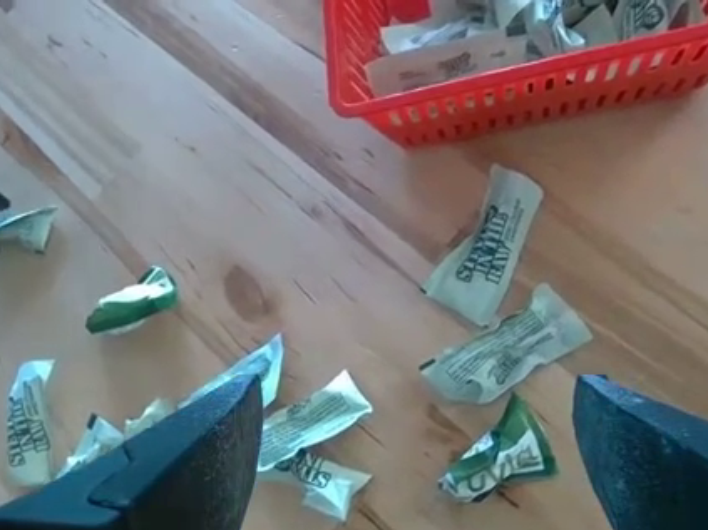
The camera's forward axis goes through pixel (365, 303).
- Using the camera's axis convention (x right, y up, z backward), give the vector in centimeters that goes from the gripper's fingertips to the packet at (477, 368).
= [3.0, -0.7, -10.6]
